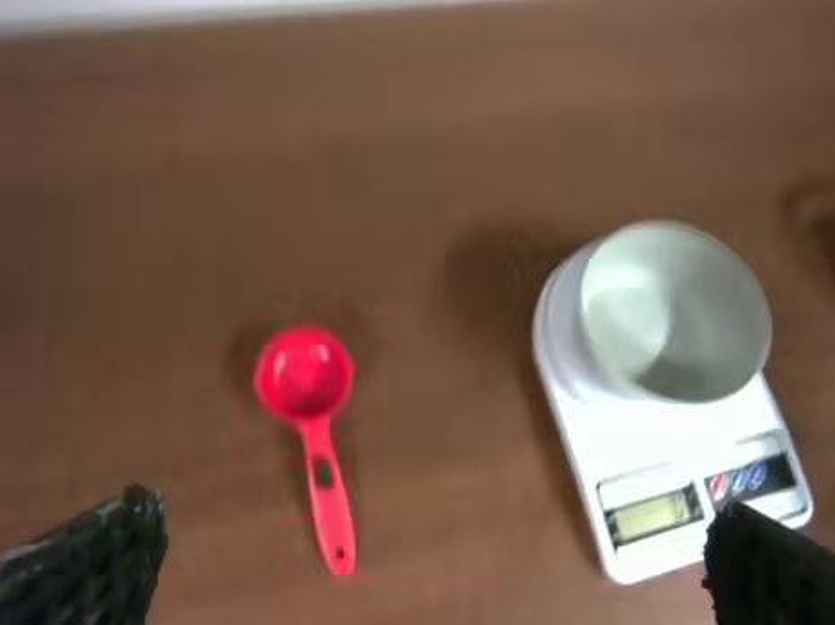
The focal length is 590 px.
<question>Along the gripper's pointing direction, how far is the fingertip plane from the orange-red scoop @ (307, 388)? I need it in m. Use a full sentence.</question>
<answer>The fingertips would come level with the orange-red scoop @ (307, 388) after a forward move of 0.255 m.</answer>
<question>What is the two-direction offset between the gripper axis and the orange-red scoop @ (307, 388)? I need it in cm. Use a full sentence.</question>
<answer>Aligning the claw with the orange-red scoop @ (307, 388) in the gripper's own frame takes 9.1 cm to the left and 13.5 cm down.</answer>
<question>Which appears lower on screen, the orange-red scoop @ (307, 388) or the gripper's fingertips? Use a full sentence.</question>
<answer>The gripper's fingertips are lower in the image.</answer>
